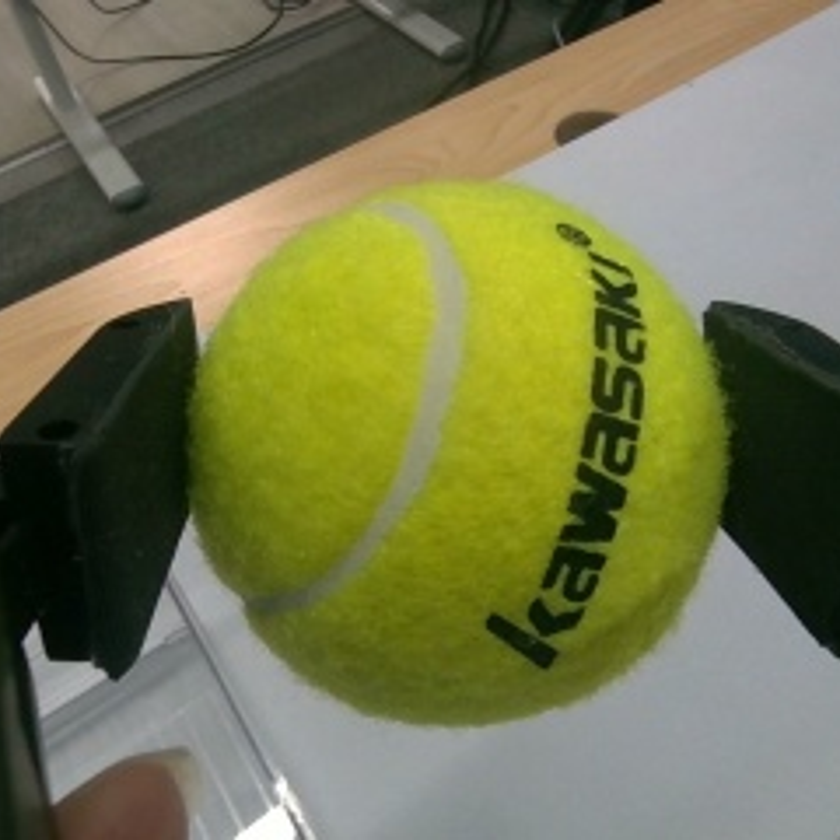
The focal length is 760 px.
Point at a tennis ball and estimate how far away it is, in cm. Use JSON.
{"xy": [456, 456], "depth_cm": 8.1}
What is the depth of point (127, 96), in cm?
177.7
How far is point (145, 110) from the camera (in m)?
1.749
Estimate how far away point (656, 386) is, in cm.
8.8
